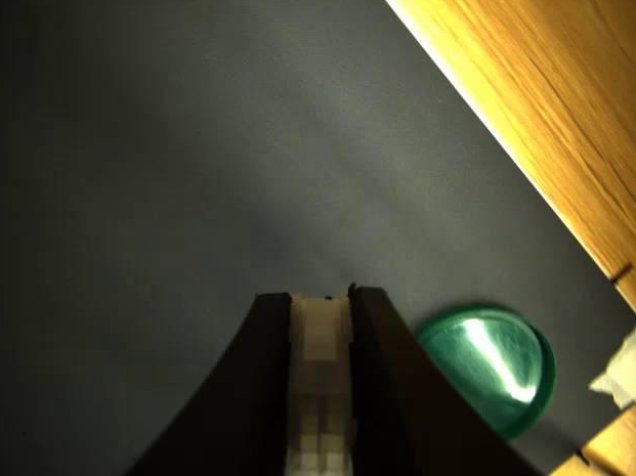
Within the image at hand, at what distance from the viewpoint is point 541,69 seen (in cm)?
29.6

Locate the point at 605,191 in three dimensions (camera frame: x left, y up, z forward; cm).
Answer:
(-14.6, 2.3, 32.0)

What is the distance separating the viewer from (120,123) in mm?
280

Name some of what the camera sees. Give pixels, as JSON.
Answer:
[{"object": "green lid", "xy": [488, 364]}, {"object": "white terminal", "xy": [321, 348]}]

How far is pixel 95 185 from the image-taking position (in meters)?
0.285

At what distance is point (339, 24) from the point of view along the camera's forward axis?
11.13 inches

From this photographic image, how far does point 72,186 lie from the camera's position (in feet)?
0.931

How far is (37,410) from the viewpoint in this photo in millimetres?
311

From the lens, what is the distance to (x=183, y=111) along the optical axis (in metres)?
0.282

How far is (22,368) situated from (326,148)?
0.181m

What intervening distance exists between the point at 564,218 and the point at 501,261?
0.127ft

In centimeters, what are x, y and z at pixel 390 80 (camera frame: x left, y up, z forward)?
(-3.4, 7.4, 29.3)

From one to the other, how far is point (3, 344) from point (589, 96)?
1.000 feet

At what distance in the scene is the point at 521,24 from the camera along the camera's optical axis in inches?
11.36

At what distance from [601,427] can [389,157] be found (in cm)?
20.2
